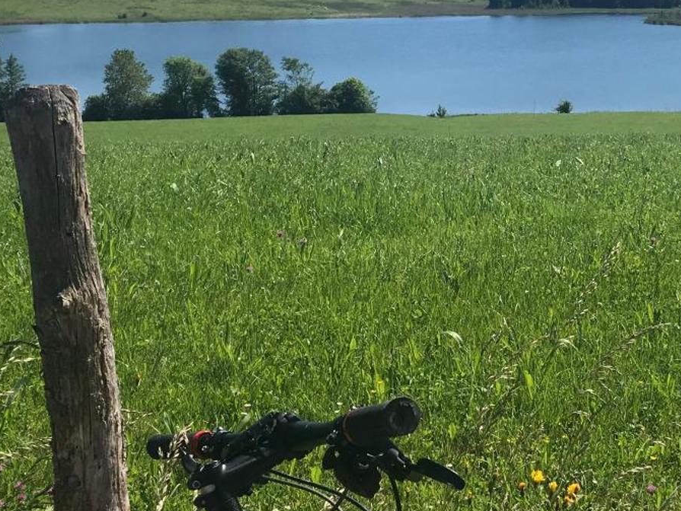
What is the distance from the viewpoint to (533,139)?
22.4m

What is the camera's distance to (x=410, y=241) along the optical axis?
926cm

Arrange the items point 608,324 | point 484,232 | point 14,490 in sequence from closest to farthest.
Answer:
point 14,490 → point 608,324 → point 484,232

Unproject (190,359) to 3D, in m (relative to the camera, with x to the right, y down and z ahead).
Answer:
(-1.00, 0.70, 6.48)

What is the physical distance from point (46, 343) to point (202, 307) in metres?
5.18

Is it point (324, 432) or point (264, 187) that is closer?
point (324, 432)

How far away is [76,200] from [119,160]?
14.9 m

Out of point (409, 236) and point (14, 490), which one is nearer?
point (14, 490)

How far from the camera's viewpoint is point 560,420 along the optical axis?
5.19m

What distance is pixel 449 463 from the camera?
4521mm

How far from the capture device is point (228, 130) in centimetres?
3723

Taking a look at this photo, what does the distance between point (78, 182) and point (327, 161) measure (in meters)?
13.2

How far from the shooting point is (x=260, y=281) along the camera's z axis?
812cm

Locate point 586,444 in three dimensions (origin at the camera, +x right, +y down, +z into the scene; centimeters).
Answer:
(126, 97, 465)

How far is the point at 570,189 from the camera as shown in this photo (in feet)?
39.7

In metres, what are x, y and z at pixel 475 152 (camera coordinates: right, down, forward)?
(2.74, -2.08, 18.46)

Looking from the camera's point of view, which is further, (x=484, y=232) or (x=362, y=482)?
(x=484, y=232)

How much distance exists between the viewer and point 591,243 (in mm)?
8864

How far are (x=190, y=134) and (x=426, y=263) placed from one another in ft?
89.9

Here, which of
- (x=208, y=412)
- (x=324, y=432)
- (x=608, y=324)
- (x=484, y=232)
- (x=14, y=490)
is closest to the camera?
(x=324, y=432)

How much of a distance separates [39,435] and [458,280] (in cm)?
379

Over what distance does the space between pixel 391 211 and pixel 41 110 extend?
848 centimetres

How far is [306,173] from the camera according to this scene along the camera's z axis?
13.6 meters
